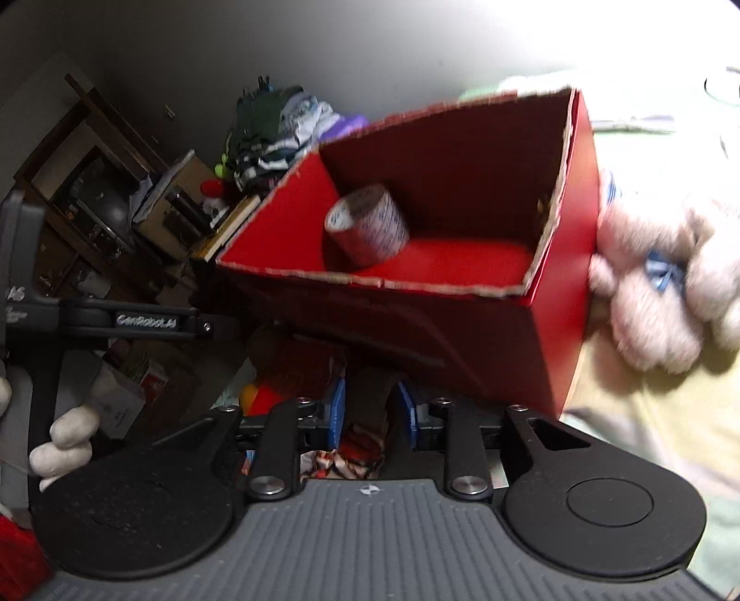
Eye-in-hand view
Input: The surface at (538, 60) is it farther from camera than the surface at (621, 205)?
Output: Yes.
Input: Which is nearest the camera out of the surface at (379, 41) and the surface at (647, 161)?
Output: The surface at (647, 161).
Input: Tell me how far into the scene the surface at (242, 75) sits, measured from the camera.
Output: About 863 millimetres.
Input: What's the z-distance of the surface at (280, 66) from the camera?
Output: About 765 millimetres.
